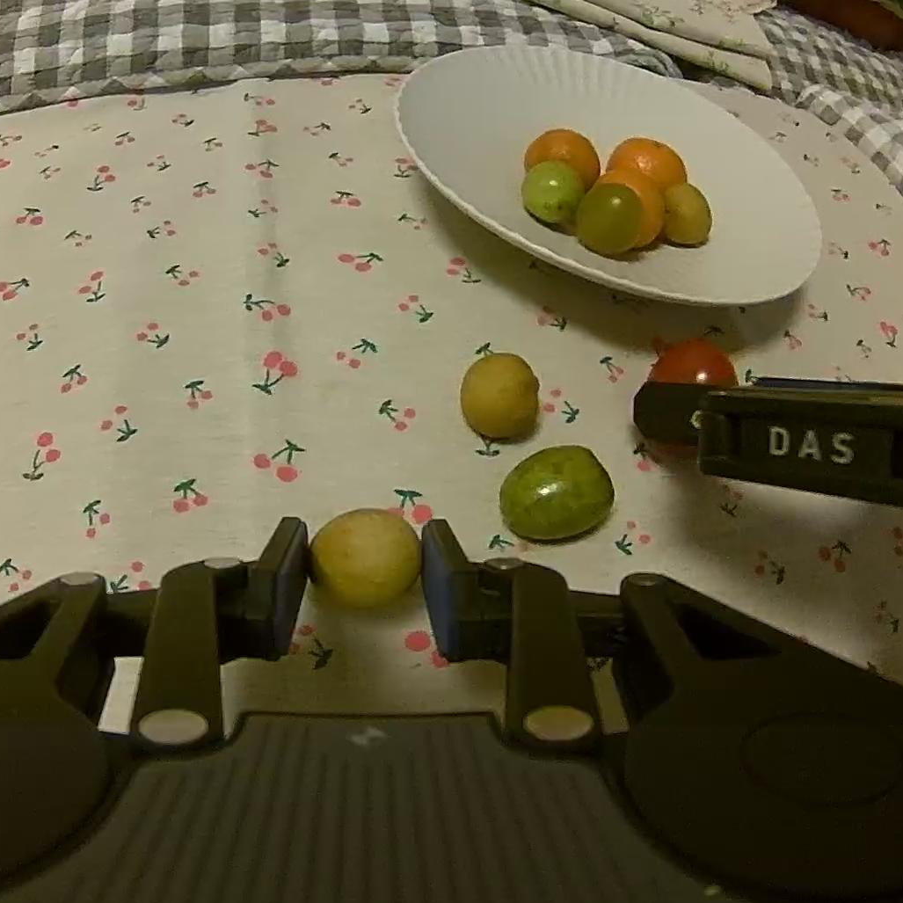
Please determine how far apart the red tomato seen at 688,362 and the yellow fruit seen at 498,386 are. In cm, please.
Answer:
6.8 centimetres.
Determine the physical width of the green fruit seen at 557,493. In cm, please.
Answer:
3.3 centimetres.
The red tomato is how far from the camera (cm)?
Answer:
20.4 centimetres.
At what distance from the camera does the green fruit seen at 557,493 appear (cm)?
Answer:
18.0 centimetres.
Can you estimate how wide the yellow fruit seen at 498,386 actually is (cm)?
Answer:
2.6 centimetres.
